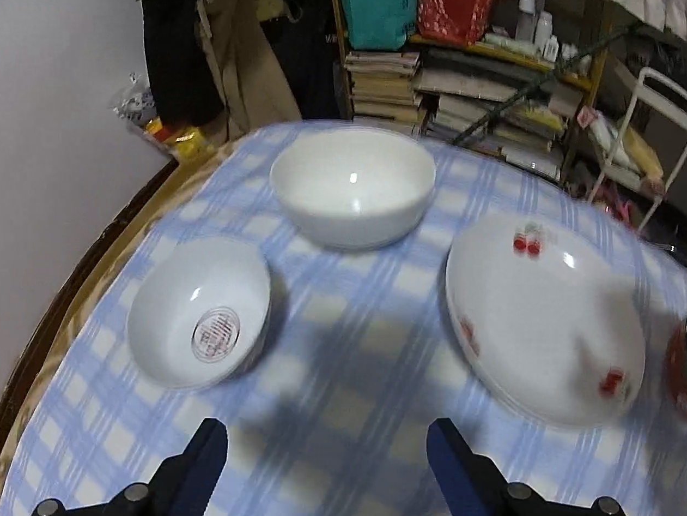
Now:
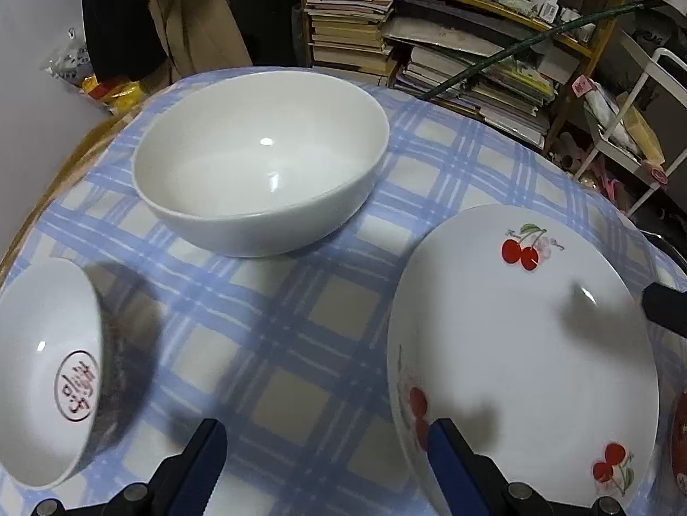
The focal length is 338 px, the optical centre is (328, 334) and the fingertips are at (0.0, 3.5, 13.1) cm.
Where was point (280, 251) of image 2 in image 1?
[369, 245]
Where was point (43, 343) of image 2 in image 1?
[197, 291]
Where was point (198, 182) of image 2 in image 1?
[306, 202]
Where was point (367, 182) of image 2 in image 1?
[422, 205]
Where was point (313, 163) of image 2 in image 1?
[383, 193]
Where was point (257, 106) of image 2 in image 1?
[339, 152]
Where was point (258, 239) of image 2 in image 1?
[355, 236]
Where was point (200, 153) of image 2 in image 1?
[304, 182]
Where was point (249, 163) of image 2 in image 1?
[339, 192]
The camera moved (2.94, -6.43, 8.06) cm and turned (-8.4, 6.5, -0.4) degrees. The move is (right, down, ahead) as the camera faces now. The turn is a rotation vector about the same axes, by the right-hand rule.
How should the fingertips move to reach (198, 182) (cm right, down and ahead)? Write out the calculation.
Match in image 1: (306, 202)
Lens distortion: too large to triangulate
Depth by eye ≈ 18.1 cm
Right of the camera ≈ -8.0 cm
Down from the camera ≈ -9.3 cm
From the fingertips = (right, down, depth) − fingertips = (-8.0, -9.3, 18.1) − (0.0, 3.5, 13.1) = (-8.0, -12.8, 5.0) cm
If I closed now, would that point be between the fingertips? no
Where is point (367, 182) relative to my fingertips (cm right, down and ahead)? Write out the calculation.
Match in image 1: (422, 205)
Lens distortion: too large to triangulate
Depth by eye ≈ 13.7 cm
Right of the camera ≈ 1.7 cm
Down from the camera ≈ -6.7 cm
From the fingertips = (right, down, depth) − fingertips = (1.7, -6.7, 13.7) − (0.0, 3.5, 13.1) = (1.7, -10.2, 0.6) cm
If I closed now, would that point be between the fingertips? no
